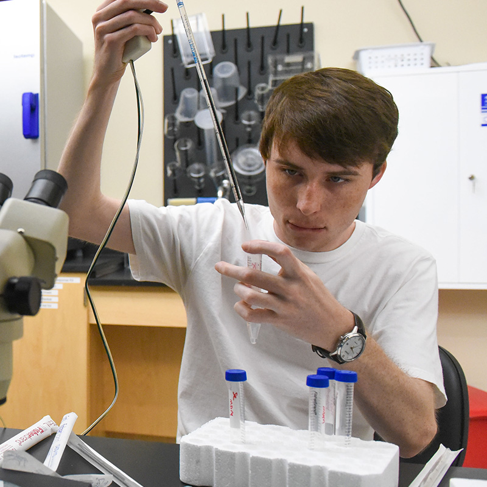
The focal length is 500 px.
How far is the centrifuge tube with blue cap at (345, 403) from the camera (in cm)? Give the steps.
Edge pixels: (345, 370), (345, 445)
Physical span: about 10.1 cm
Span in the image = 445 - 370 = 75 px
Distance = focal length * physical span / span in the image = 500 * 10.1 / 75 = 67.3 cm
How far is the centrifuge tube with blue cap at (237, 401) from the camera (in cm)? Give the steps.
Edge pixels: (236, 369), (236, 443)
Physical span: about 10.0 cm
Span in the image = 443 - 369 = 74 px
Distance = focal length * physical span / span in the image = 500 * 10.0 / 74 = 67.6 cm
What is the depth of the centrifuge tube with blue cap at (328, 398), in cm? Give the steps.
Edge pixels: (327, 367), (325, 434)
Physical span: about 9.1 cm
Span in the image = sqrt((327 - 325)^2 + (434 - 367)^2) = 67 px
Distance = focal length * physical span / span in the image = 500 * 9.1 / 67 = 67.9 cm
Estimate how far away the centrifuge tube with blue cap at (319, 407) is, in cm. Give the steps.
Edge pixels: (316, 374), (316, 448)
Physical span: about 9.9 cm
Span in the image = 448 - 374 = 74 px
Distance = focal length * physical span / span in the image = 500 * 9.9 / 74 = 66.9 cm
